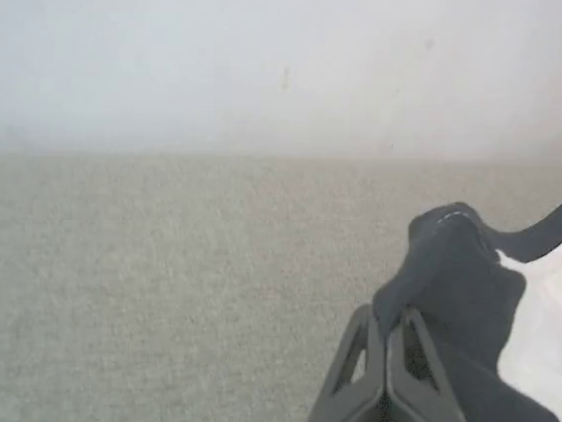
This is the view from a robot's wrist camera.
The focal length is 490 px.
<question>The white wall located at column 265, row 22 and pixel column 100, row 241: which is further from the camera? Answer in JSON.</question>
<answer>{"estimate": "white wall located at column 265, row 22"}</answer>
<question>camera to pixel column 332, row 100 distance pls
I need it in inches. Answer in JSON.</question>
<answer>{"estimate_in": 18.3}</answer>
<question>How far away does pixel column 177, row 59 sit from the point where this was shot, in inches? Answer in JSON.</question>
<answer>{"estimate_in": 16.6}</answer>
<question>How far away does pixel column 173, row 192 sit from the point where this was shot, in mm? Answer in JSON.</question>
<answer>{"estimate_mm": 300}</answer>
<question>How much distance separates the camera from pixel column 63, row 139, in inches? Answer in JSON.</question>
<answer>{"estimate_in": 18.0}</answer>
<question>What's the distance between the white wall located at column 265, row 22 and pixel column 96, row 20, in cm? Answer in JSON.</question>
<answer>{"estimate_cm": 11.7}</answer>
